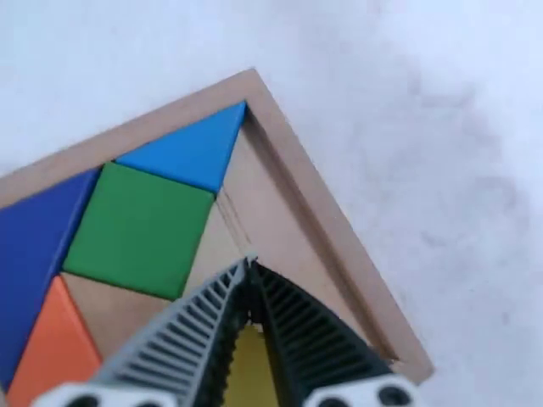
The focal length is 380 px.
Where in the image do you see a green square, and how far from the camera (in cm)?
[141, 228], 12.7 cm

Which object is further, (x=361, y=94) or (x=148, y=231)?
(x=361, y=94)

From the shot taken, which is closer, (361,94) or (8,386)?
(8,386)

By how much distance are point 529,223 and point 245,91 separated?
4.73 inches

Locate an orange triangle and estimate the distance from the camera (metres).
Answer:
(53, 352), 0.114 metres

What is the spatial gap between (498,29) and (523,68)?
2.1 cm

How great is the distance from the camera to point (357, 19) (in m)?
0.162

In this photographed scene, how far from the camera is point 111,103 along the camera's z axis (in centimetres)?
14.0

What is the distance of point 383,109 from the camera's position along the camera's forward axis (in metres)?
0.153

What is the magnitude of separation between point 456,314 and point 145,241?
0.363 ft

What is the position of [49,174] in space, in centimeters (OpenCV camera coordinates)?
(-7.4, -1.1, 12.8)

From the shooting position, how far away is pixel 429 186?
147mm

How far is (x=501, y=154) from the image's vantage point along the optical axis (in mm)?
155

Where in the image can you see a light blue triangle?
(191, 153)

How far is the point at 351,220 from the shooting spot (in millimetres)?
141

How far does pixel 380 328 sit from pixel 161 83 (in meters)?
0.118

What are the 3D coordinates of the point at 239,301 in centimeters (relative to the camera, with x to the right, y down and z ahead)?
(-1.0, 2.8, 11.3)

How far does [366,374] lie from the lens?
0.082m

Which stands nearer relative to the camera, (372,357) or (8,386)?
(372,357)

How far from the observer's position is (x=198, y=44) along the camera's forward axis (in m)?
0.150
